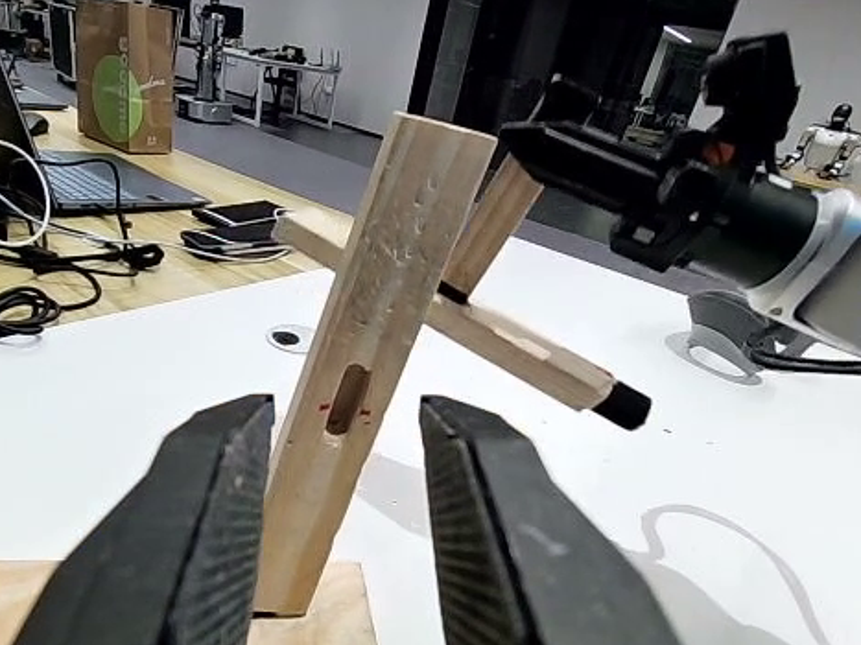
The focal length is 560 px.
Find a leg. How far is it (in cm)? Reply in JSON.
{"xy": [432, 163], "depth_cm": 19.5}
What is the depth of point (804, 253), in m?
0.24
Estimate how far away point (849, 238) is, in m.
0.23
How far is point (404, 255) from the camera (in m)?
0.20
